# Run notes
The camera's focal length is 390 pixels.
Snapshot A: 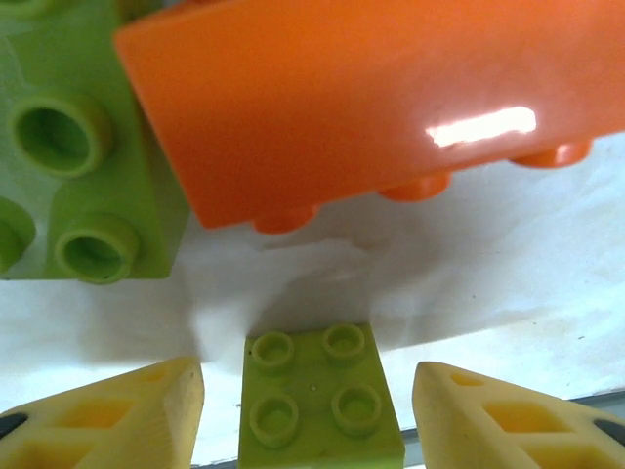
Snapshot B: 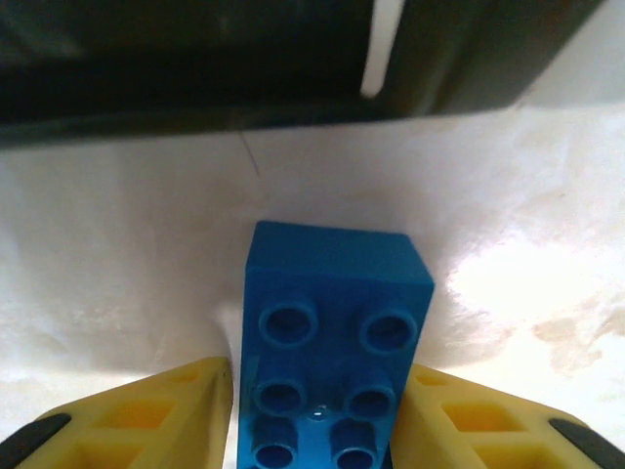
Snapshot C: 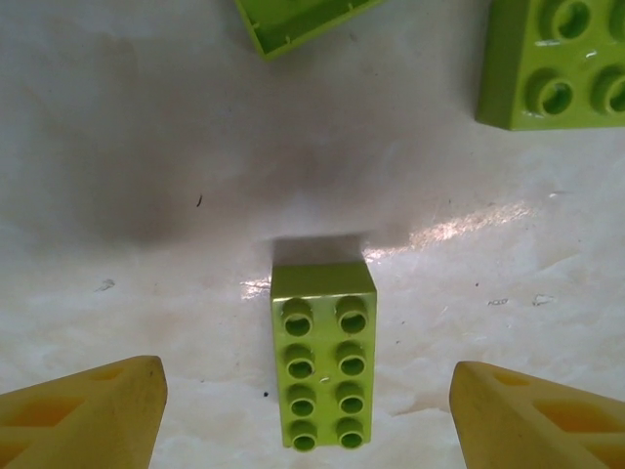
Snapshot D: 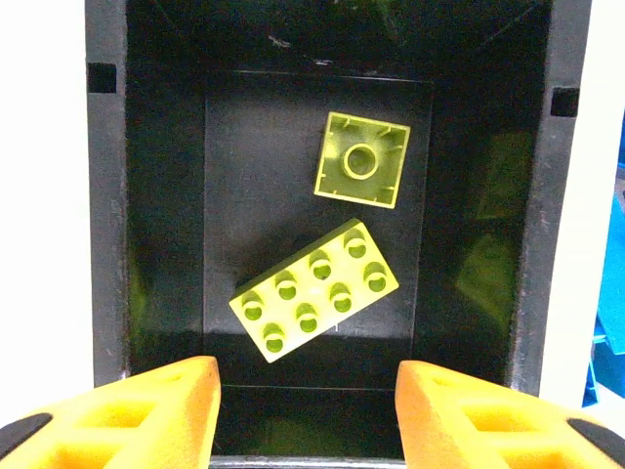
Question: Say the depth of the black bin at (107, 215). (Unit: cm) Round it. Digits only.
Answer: 10

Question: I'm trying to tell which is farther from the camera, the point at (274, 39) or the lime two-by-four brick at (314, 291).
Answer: lime two-by-four brick at (314, 291)

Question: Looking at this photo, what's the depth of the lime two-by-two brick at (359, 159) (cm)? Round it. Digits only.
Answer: 15

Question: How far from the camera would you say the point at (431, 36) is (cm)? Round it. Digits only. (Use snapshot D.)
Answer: 12

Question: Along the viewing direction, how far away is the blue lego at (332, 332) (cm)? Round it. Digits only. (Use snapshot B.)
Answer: 7

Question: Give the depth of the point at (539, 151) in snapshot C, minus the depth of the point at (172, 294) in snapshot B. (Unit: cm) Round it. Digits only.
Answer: 3

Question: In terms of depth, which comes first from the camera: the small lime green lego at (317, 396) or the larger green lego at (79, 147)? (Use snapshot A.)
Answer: larger green lego

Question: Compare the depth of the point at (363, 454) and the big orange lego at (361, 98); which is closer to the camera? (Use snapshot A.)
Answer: big orange lego at (361, 98)

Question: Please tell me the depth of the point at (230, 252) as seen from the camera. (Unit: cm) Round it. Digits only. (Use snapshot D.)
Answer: 17

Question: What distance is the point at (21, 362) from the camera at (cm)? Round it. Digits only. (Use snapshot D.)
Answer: 18

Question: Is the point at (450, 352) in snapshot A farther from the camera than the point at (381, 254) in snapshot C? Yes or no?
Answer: no

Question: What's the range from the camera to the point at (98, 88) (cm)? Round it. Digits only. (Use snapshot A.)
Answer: 4

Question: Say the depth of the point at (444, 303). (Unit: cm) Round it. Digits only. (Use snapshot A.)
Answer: 9

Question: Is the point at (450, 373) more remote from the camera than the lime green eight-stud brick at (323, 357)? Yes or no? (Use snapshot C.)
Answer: yes

